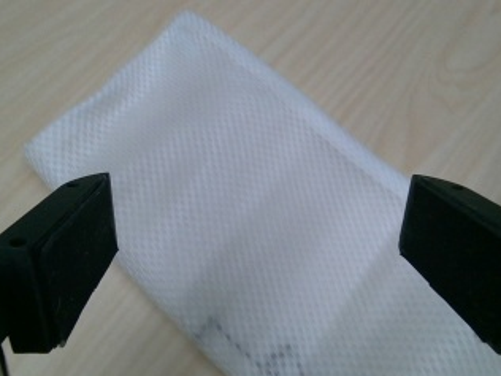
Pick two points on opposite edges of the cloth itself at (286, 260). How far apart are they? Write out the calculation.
Actual size ≈ 15.3 cm
Endpoints: (198, 343), (389, 166)
Size in pixels = √((389 − 198)² + (343 − 166)²) = 260 px
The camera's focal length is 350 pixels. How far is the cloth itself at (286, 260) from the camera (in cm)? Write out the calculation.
Distance from the camera = focal length × actual size ÷ size in pixels = 350 × 15.3 ÷ 260 = 20.6 cm
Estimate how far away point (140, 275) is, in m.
0.190
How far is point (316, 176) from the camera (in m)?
0.212
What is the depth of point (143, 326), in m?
0.182
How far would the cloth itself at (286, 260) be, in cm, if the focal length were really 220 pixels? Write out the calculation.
Distance from the camera = focal length × actual size ÷ size in pixels = 220 × 15.3 ÷ 260 = 12.9 cm
